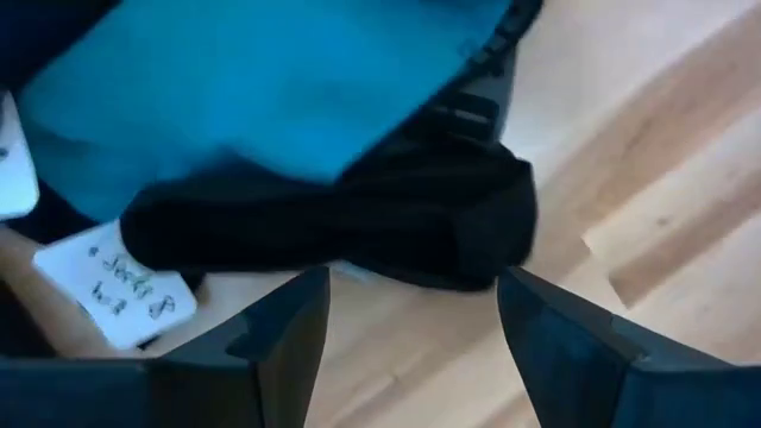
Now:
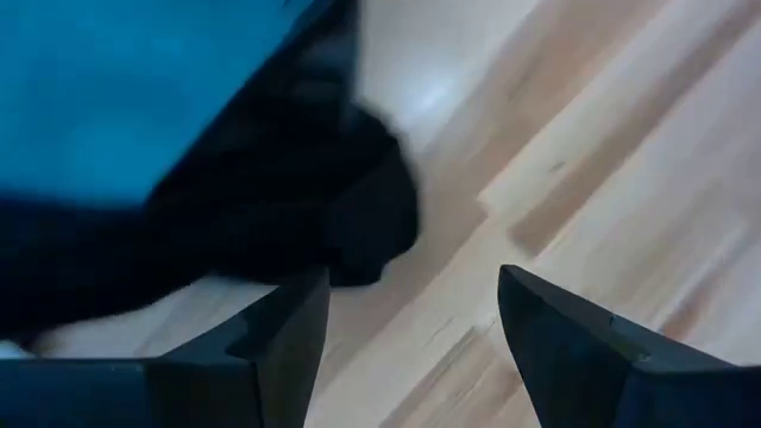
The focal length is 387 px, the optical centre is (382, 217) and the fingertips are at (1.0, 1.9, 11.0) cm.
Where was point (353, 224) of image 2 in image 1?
[479, 233]
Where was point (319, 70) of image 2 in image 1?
[475, 103]
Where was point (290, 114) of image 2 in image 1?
[450, 133]
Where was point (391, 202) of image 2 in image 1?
[513, 221]
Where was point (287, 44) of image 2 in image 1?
[457, 76]
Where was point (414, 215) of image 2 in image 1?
[529, 238]
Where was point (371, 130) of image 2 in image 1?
[509, 157]
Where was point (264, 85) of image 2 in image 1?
[438, 105]
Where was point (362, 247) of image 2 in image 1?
[479, 257]
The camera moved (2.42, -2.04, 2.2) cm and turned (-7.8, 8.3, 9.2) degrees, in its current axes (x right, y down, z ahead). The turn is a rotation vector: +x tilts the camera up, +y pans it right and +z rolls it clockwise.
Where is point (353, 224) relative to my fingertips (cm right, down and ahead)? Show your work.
Same point in image 1: (479, 233)
Lens distortion: small
Without the rotation = (479, 233) rotated by (7.8, -8.3, -9.2) degrees = (419, 170)
Parallax in x = 419 - 353 = 66 px
Pixels from centre = 419 - 382 = 37 px
Depth = (focal length * move right - pixels from centre * move ahead) / parallax = (387 * 2.42 - 37 * 2.2) / 66 = (936.54 - 81.4) / 66 = 855.14 / 66 = 13.0 cm
Right of the camera = (x - centre x) * depth / focal length = (353 - 382) * 13.0 / 387 = -1.0 cm
Down from the camera = (y - centre y) * depth / focal length = (224 - 217) * 13.0 / 387 = 0.2 cm
From the fingertips = (right, down, depth) - fingertips = (-1.0, 0.2, 13.0) - (1.0, 1.9, 11.0) = (-2.0, -1.7, 2.0) cm
Between the fingers? no
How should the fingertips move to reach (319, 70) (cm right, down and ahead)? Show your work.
Same point in image 1: (475, 103)
Lens distortion: small
Without the rotation = (475, 103) rotated by (7.8, -8.3, -9.2) degrees = (397, 37)
Parallax in x = 397 - 319 = 78 px
Pixels from centre = 397 - 382 = 15 px
Depth = (focal length * move right - pixels from centre * move ahead) / parallax = (387 * 2.42 - 15 * 2.2) / 78 = (936.54 - 33) / 78 = 903.54 / 78 = 11.6 cm
Right of the camera = (x - centre x) * depth / focal length = (319 - 382) * 11.6 / 387 = -1.9 cm
Down from the camera = (y - centre y) * depth / focal length = (70 - 217) * 11.6 / 387 = -4.4 cm
From the fingertips = (right, down, depth) - fingertips = (-1.9, -4.4, 11.6) - (1.0, 1.9, 11.0) = (-2.9, -6.3, 0.6) cm
Between the fingers? no
